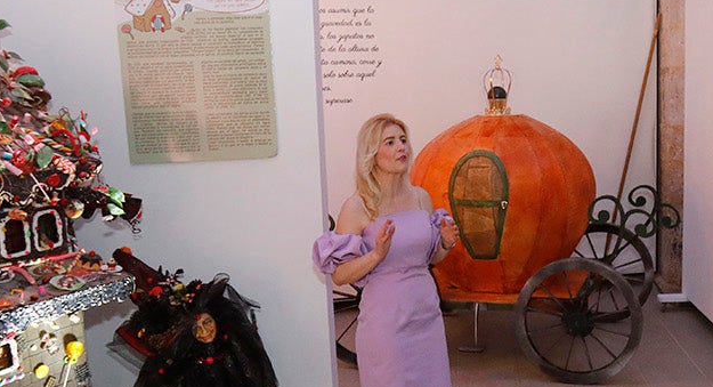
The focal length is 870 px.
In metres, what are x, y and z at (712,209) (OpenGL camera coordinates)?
(2.62, -0.11, -6.12)

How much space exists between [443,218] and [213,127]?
1117mm

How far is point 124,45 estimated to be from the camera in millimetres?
4018

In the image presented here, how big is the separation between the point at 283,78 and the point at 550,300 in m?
2.76

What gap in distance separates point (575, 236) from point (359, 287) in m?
2.39

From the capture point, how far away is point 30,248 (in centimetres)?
331

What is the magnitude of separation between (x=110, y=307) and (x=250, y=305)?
72 cm

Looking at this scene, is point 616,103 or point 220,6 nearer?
point 220,6

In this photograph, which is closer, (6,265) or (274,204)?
(6,265)

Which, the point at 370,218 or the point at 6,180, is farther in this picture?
the point at 370,218

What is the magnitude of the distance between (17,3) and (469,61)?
4876 millimetres

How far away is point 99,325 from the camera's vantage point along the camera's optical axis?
4223mm

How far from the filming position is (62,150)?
3.35 meters

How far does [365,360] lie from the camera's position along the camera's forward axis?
367 centimetres

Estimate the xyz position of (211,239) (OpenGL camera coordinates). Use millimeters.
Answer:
(-644, -215, -4139)

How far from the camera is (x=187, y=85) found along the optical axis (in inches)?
159

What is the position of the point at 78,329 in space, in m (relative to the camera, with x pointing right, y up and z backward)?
(-1.02, -0.51, -3.42)

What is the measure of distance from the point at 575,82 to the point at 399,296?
5.22m

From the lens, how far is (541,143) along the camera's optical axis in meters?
5.57

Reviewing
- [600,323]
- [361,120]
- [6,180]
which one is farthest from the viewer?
[361,120]

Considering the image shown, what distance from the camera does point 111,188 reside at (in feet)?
11.7

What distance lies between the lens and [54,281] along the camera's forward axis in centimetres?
319

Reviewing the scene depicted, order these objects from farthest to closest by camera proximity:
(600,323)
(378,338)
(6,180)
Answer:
(600,323)
(378,338)
(6,180)
